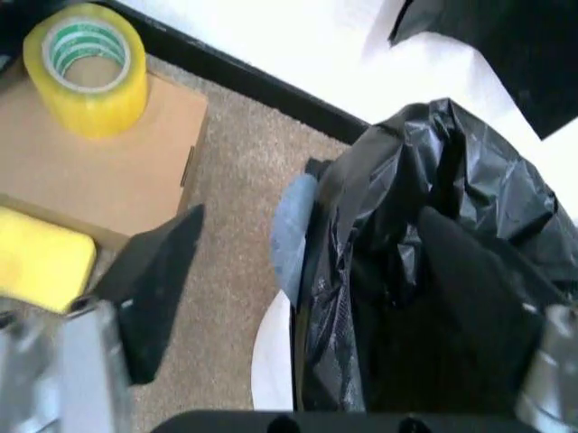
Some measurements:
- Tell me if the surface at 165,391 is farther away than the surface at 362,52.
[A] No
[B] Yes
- [A]
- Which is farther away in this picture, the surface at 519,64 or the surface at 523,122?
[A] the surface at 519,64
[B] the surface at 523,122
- [B]
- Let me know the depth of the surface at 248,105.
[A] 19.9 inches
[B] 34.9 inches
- [A]
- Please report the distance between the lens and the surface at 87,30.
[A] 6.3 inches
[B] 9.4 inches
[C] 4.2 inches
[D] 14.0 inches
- [D]
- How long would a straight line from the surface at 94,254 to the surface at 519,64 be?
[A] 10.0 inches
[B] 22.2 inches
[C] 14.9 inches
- [B]
